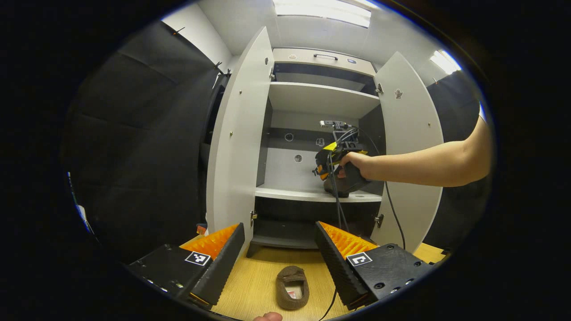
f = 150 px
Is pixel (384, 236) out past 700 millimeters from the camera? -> no
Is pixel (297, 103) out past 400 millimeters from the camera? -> yes
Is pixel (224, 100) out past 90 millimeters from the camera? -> yes
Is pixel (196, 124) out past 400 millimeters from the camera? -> yes
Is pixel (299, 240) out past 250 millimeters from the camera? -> yes
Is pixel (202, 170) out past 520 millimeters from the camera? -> yes
